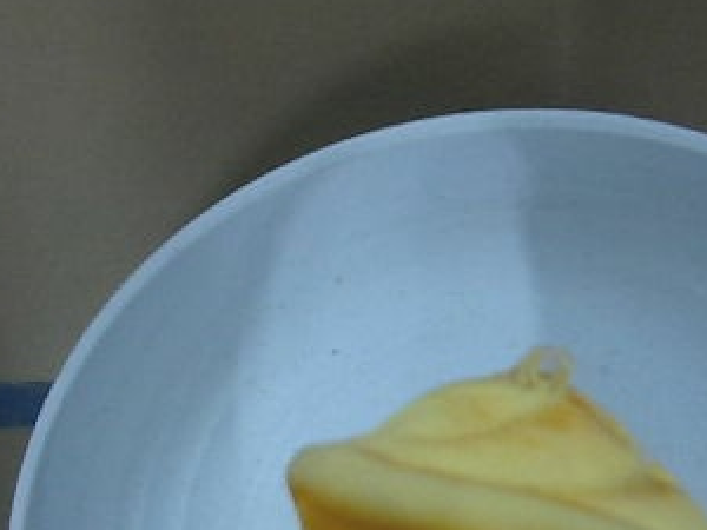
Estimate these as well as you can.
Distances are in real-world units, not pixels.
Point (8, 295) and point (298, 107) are 7.3 centimetres apart.
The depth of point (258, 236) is 20.1 centimetres.
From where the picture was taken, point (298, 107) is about 21.7 centimetres away.
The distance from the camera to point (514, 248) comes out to 21.0 centimetres.
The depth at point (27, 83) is 22.3 centimetres.
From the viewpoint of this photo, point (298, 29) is 21.4 centimetres away.
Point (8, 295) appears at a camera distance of 23.1 centimetres.
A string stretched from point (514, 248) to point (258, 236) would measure 4.9 centimetres.
